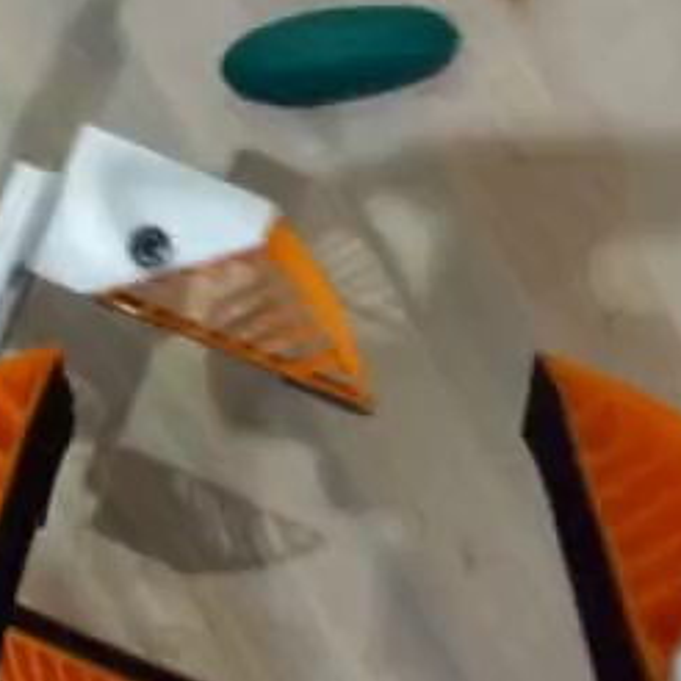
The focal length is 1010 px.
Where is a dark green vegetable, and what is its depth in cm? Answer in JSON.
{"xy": [339, 53], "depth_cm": 38.9}
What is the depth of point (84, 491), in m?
0.457
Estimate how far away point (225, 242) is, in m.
0.255
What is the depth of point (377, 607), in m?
0.446
